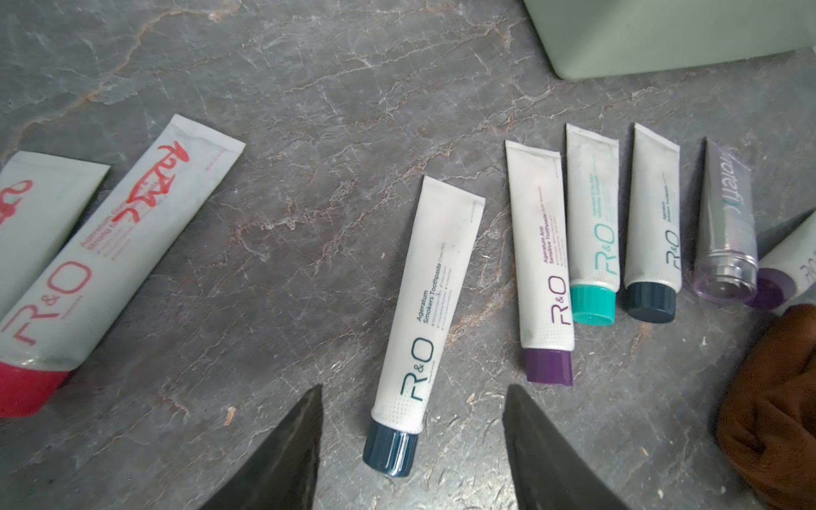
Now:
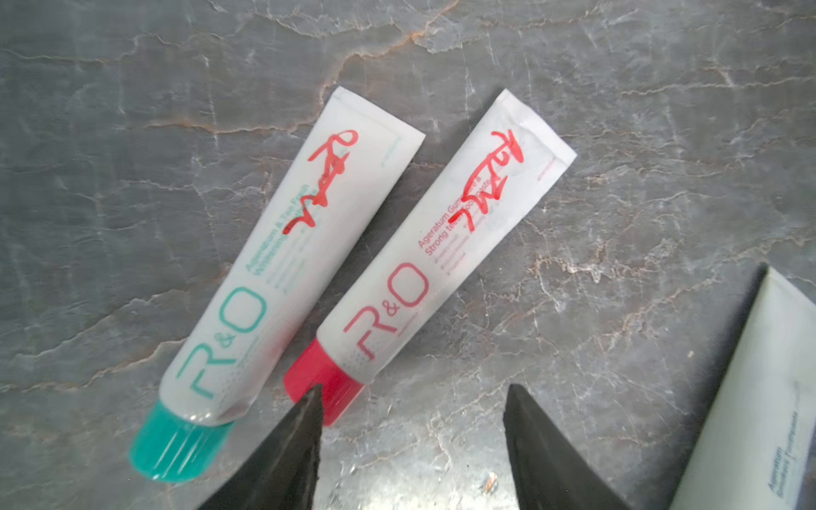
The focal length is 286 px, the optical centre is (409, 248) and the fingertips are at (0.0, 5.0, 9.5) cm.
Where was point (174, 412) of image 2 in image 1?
out of view
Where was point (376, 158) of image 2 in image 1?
[52, 195]
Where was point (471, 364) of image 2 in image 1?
[193, 327]
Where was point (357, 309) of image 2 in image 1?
[16, 310]
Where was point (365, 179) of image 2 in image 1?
[40, 213]
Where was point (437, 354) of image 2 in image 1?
[158, 331]
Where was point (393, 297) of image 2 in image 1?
[53, 291]
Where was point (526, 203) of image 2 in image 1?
[201, 189]
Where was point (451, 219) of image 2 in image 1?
[115, 218]
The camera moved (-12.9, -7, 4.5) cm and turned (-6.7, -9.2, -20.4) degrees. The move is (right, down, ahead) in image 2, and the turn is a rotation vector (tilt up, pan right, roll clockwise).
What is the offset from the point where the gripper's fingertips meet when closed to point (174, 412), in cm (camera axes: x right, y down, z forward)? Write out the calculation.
In image 1: out of view, so can't triangulate
Depth by eye ~ 9.6 cm
Right of the camera ~ -8.0 cm
Down from the camera ~ 5.2 cm
Offset = (right, down, depth) - fingertips = (-8.0, 5.2, 9.6) - (0.0, 5.0, 9.5) = (-8.0, 0.2, 0.1) cm
Between the fingers? no
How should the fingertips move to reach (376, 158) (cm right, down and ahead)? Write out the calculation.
In image 1: (52, 195)
Lens distortion: small
Without the rotation = (52, 195) rotated by (6.7, 9.2, 20.4) degrees = (176, 69)
Shift in x = 176 - 376 = -200 px
Pixels from centre = 176 - 409 = -233 px
Depth = (focal length * move right - pixels from centre * move ahead) / shift = (286 * (-12.9) - (-233) * 4.5) / (-200) = (-3689.4 - (-1048.5)) / (-200) = -2640.9 / (-200) = 13.2 cm
Right of the camera ~ -1.6 cm
Down from the camera ~ -3.9 cm
Offset = (right, down, depth) - fingertips = (-1.6, -3.9, 13.2) - (0.0, 5.0, 9.5) = (-1.6, -8.9, 3.7) cm
Between the fingers? no
